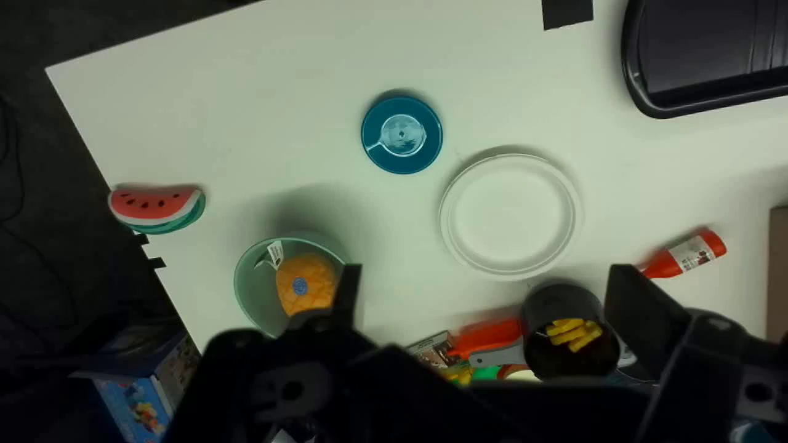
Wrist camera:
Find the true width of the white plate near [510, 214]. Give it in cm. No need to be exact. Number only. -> 17
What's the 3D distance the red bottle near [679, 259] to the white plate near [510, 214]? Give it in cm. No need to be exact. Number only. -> 21
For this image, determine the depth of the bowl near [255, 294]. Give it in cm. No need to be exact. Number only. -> 60
